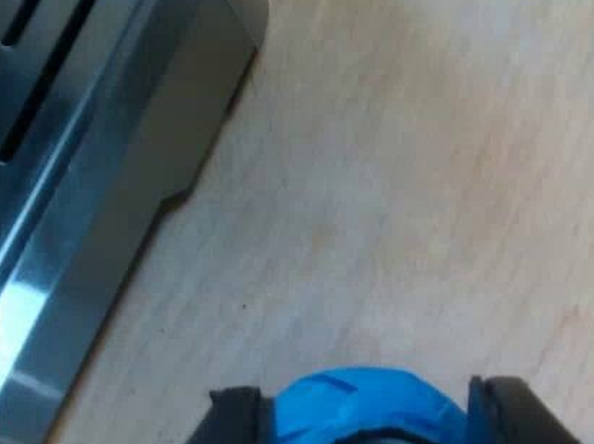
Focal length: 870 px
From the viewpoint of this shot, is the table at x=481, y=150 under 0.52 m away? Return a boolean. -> True
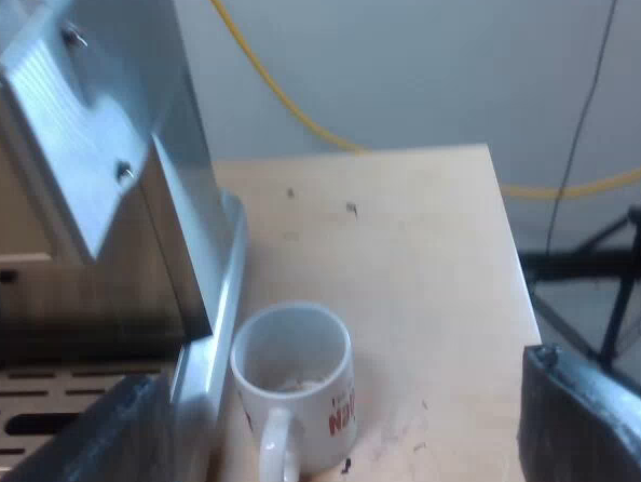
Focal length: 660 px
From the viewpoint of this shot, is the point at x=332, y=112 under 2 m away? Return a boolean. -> True
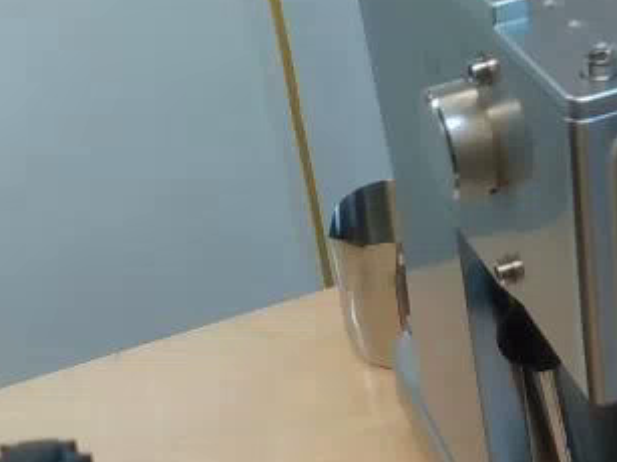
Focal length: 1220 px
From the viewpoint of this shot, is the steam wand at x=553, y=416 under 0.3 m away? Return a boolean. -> False
